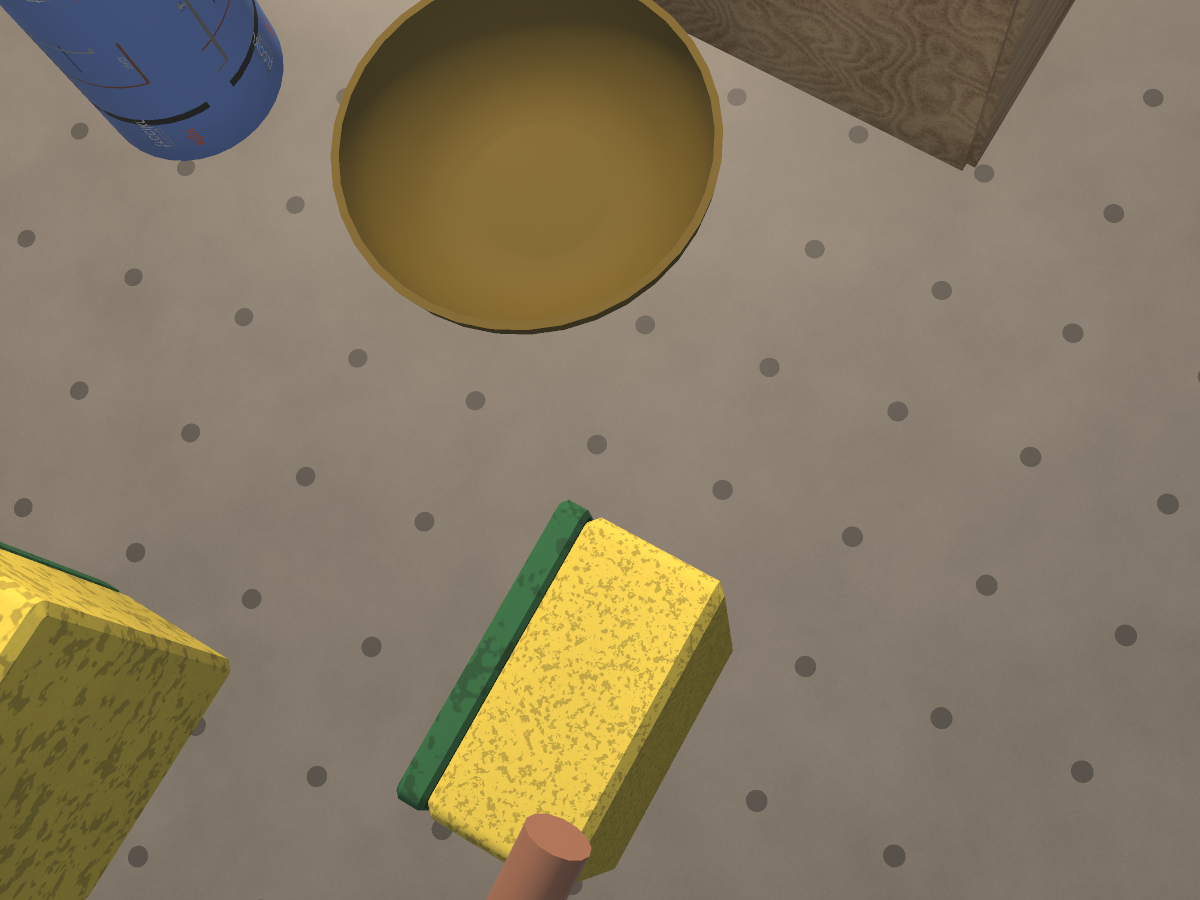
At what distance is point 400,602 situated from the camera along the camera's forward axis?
53.7cm

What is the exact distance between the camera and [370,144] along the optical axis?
55.3 cm

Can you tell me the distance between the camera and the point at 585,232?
56.0 cm

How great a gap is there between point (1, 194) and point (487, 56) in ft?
0.673

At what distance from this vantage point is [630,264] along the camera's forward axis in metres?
0.546

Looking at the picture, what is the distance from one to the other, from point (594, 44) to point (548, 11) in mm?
21

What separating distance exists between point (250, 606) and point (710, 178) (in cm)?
22.8

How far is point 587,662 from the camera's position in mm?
264

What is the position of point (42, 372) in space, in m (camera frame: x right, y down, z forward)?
(-0.217, -0.030, 0.574)

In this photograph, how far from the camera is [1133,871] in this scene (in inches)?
19.29

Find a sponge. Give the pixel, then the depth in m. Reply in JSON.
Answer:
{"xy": [575, 692], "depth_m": 0.263}

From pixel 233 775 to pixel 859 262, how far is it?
0.295 metres

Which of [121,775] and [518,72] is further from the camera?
[518,72]

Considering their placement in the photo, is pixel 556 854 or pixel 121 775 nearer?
pixel 556 854

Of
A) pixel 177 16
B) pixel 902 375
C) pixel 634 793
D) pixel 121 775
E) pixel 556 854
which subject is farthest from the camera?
pixel 902 375

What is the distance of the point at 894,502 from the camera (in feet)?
1.731

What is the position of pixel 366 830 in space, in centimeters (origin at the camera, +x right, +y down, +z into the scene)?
(-8.2, 13.4, 51.9)

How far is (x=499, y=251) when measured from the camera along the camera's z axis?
1.844ft
